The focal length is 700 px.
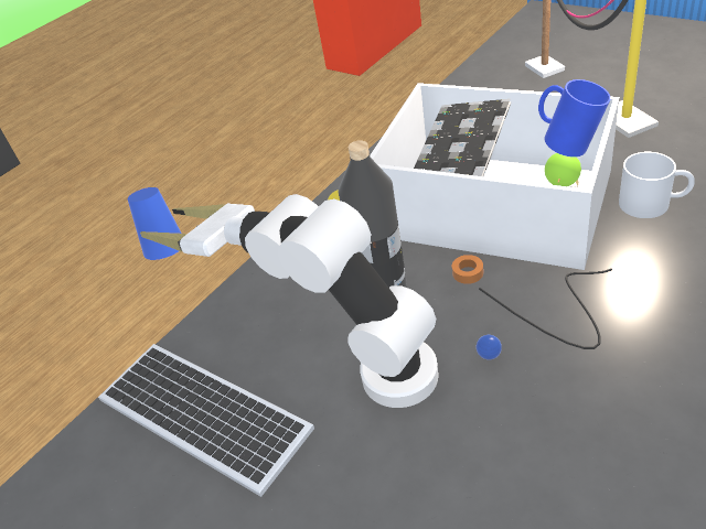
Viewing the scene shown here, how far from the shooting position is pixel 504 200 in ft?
3.920

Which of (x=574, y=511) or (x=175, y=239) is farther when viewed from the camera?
(x=175, y=239)

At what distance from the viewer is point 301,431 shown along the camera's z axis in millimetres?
1056

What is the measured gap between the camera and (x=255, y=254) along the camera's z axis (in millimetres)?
1104

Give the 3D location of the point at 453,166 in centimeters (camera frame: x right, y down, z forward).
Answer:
(18.3, -17.7, 126.8)

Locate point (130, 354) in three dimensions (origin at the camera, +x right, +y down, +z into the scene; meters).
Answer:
(-0.804, 0.325, 2.539)

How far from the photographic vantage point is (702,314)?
1.118m

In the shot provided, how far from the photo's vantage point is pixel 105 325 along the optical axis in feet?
8.762

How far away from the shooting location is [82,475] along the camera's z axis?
3.529 feet

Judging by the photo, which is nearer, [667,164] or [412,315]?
[412,315]

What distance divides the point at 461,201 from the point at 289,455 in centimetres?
52.7

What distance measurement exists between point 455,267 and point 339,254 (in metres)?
0.362

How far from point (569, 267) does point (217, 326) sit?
2.094 ft

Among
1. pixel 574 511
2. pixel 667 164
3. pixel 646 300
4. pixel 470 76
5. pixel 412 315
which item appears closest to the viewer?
pixel 574 511

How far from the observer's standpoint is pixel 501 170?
1474 millimetres

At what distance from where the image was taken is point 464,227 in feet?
4.179

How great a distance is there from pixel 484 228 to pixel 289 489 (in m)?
0.567
